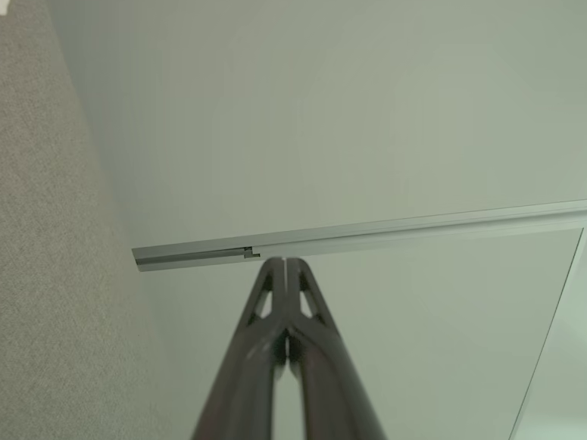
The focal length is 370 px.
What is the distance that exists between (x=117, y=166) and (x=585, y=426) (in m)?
1.769

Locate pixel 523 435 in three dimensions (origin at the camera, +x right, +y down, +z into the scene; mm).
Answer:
(834, 779, 1265)

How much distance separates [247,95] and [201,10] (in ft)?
0.455

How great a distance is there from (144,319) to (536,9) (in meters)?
0.770

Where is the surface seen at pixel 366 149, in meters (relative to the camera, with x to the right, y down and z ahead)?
(0.137, -0.132, 0.701)

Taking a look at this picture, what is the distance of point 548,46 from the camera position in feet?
2.121

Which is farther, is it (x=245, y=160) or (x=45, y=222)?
(x=245, y=160)

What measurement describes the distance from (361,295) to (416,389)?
16.39 inches

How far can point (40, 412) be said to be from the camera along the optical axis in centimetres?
21.8

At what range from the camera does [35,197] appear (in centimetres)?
25.2

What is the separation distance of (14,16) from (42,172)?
0.367ft

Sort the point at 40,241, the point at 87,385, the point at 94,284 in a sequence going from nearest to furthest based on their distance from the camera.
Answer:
1. the point at 40,241
2. the point at 87,385
3. the point at 94,284

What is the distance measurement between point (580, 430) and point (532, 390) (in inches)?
16.83

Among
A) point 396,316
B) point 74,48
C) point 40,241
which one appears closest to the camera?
point 40,241

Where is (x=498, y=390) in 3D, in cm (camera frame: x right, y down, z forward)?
(63.8, 53.0, 110.4)

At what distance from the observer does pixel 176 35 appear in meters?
0.575

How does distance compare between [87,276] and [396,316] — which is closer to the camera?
[87,276]

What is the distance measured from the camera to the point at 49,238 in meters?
0.260

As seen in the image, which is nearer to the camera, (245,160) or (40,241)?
(40,241)

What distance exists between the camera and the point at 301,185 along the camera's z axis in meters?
0.721

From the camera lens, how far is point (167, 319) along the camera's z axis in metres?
0.841

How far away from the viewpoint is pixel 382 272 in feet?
2.784

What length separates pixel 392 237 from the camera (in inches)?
31.86
